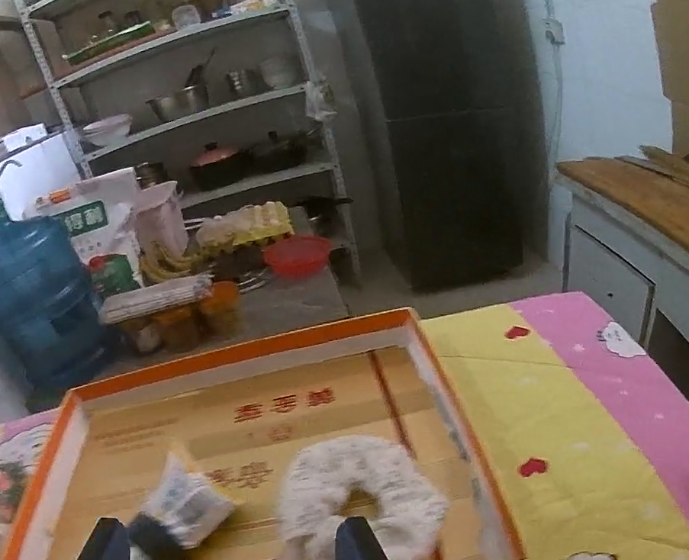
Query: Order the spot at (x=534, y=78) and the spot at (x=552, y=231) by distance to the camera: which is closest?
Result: the spot at (x=534, y=78)
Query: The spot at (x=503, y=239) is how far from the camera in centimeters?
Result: 203 cm
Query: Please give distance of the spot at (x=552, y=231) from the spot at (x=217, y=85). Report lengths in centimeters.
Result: 164 cm
